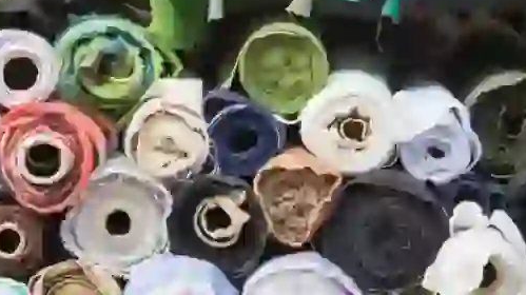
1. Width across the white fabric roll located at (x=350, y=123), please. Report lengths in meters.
0.13 m
